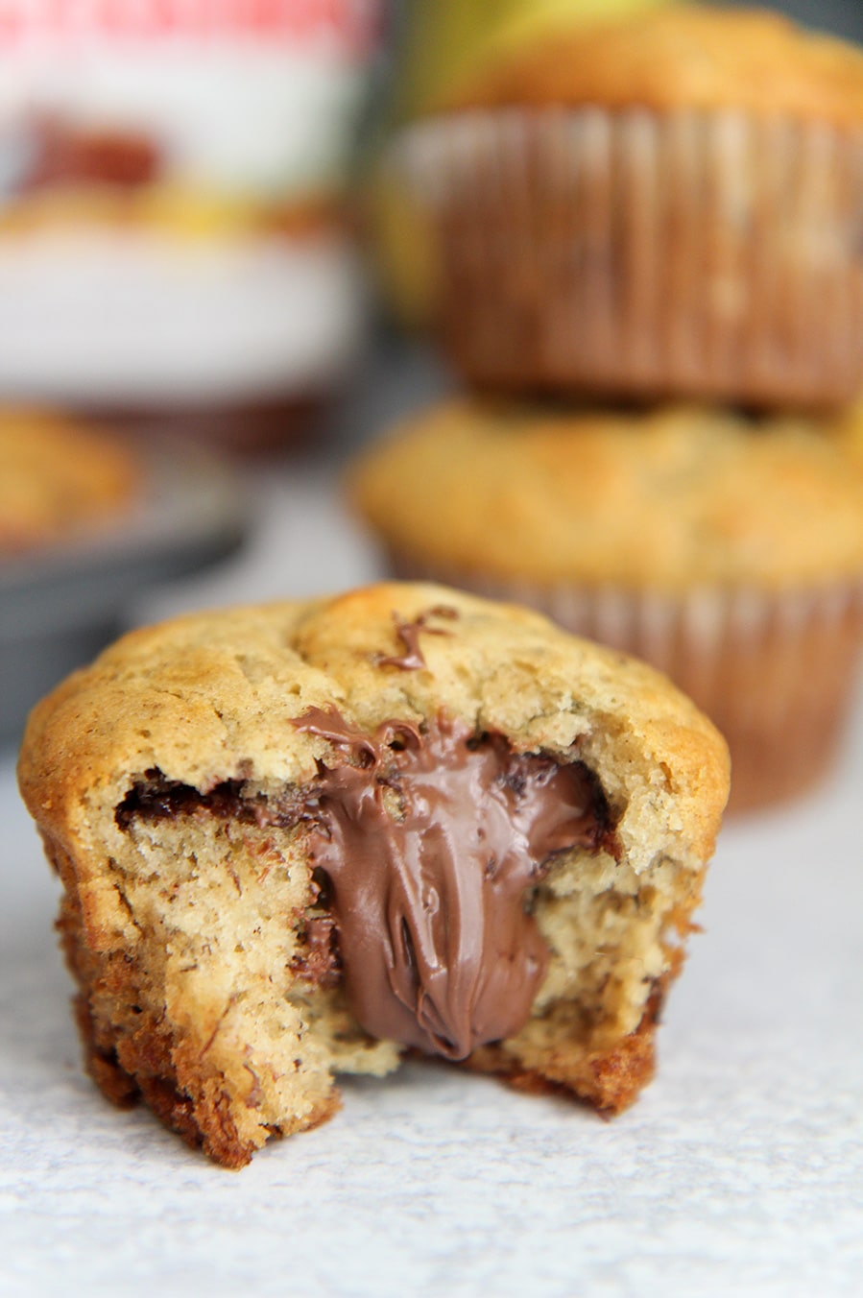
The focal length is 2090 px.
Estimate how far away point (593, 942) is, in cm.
21.2
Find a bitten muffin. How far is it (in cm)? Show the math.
Position in the image: (368, 854)
Edges: (61, 875), (715, 829)
Span in pixels = sqrt((715 - 61)^2 + (875 - 829)^2) = 656 px
True span: about 6.4 cm
Distance from the camera = focal length * true span / span in pixels = 2090 * 6.4 / 656 = 20.4 cm
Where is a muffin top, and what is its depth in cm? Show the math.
Position in the image: (368, 686)
Edges: (40, 708), (710, 723)
Span in pixels = sqrt((710 - 40)^2 + (723 - 708)^2) = 670 px
True span: about 6.6 cm
Distance from the camera = focal length * true span / span in pixels = 2090 * 6.6 / 670 = 20.6 cm
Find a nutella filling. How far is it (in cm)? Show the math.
Position in the image: (420, 869)
Edges: (148, 775), (545, 950)
Span in pixels = sqrt((545 - 148)^2 + (950 - 775)^2) = 434 px
True span: about 4.2 cm
Distance from the camera = focal length * true span / span in pixels = 2090 * 4.2 / 434 = 20.2 cm
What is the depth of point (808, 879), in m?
0.27
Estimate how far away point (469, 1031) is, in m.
0.21
